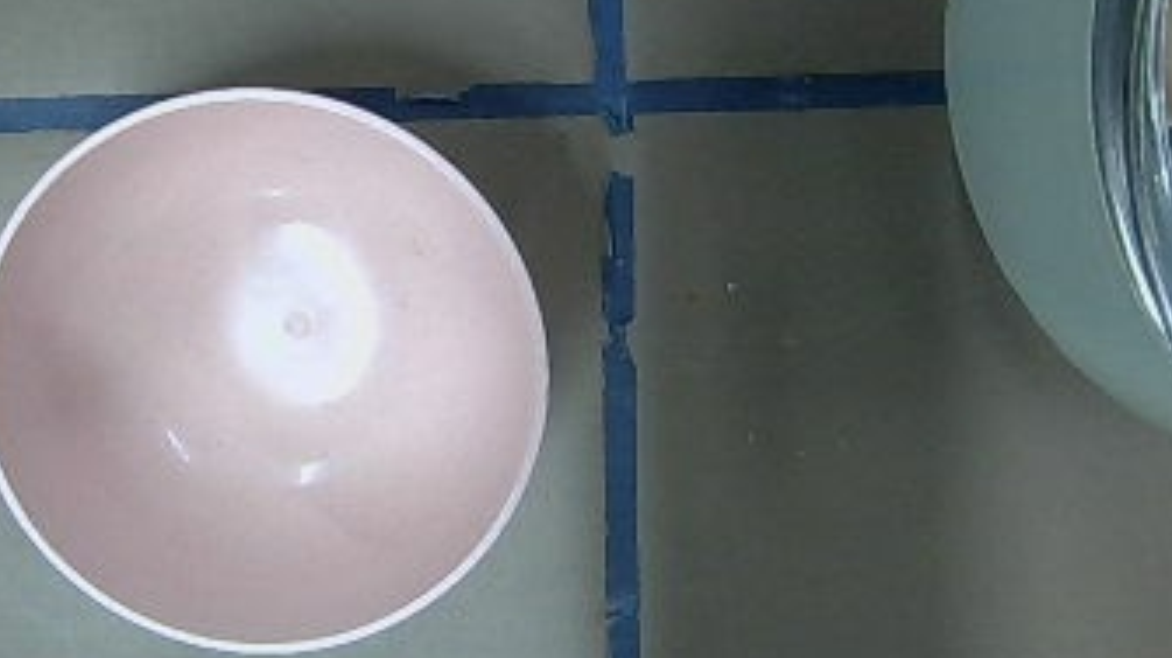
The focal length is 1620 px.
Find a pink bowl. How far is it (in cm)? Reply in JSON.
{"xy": [264, 337], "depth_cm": 47.2}
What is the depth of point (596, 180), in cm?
47.0
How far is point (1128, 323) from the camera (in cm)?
35.7
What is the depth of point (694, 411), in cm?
48.1
